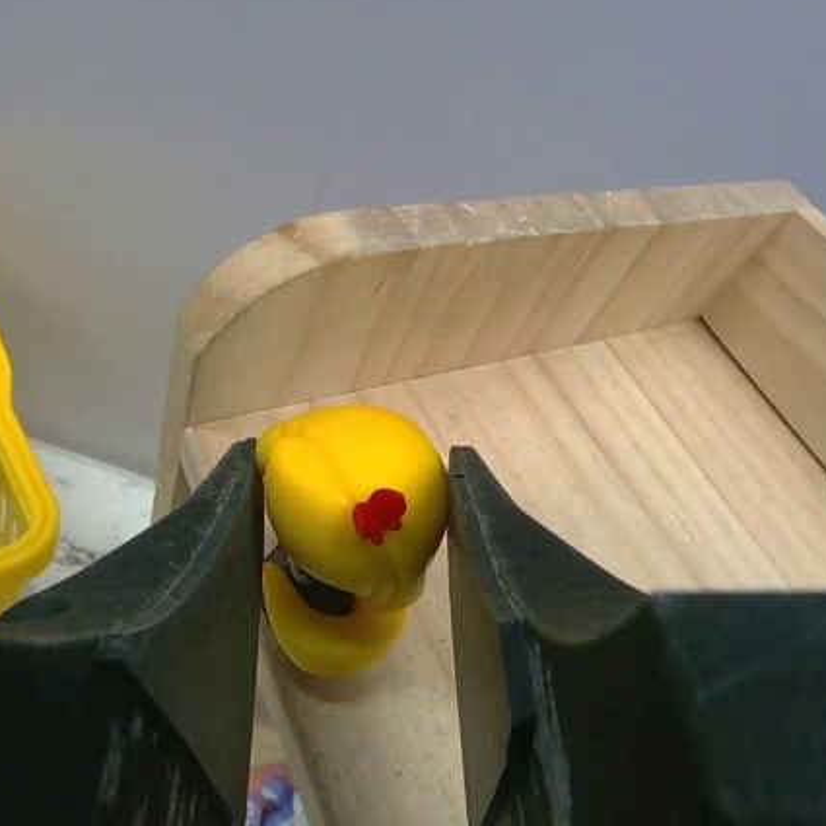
the yellow toy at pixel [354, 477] fingertip range: 1 inch.
